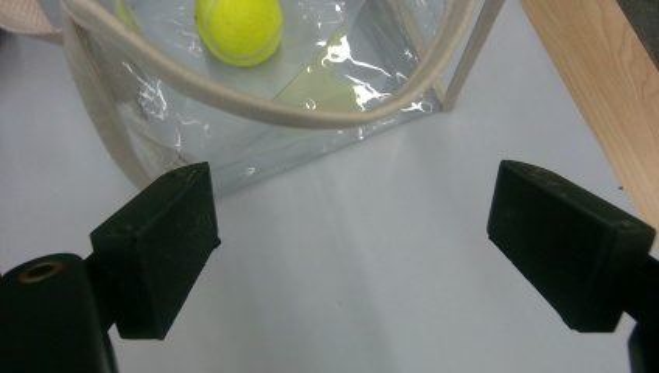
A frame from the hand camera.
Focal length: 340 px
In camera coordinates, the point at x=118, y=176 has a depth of 28.5 centimetres.
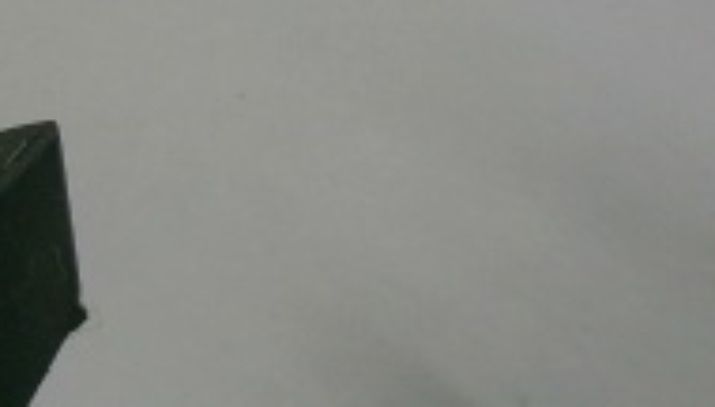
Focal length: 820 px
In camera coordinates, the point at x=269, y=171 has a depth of 19.0 centimetres.
